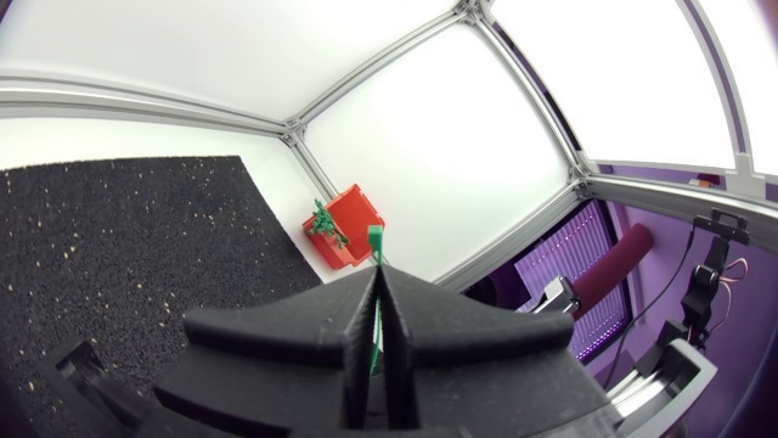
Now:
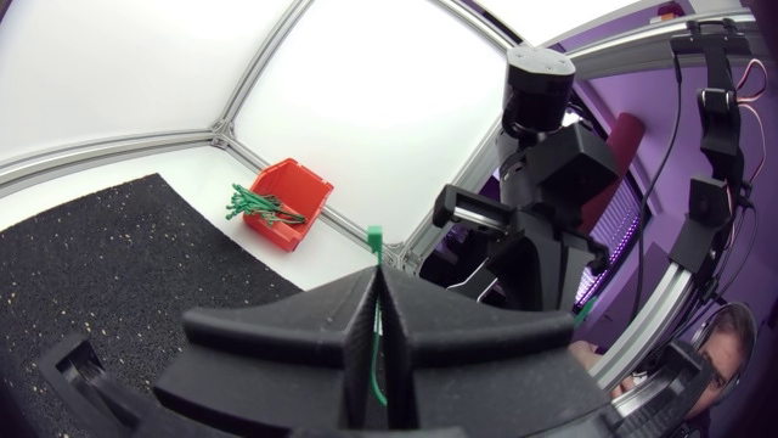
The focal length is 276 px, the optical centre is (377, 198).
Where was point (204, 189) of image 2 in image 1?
[272, 185]
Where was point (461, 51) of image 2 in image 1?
[528, 141]
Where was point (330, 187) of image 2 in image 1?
[381, 223]
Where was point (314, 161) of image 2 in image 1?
[374, 192]
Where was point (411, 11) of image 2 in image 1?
[500, 90]
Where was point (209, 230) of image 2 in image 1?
[280, 232]
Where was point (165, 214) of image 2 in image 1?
[245, 204]
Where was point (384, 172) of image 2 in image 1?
[428, 223]
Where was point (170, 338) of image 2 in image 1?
hidden
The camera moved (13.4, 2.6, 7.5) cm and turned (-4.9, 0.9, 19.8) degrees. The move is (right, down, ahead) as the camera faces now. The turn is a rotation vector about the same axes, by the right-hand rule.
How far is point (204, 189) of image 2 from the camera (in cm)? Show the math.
In image 1: (272, 185)
Lens distortion: too large to triangulate
Depth by eye ≈ 53.6 cm
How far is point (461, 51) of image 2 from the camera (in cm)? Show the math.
In image 1: (528, 141)
Lens distortion: too large to triangulate
Depth by eye ≈ 70.8 cm
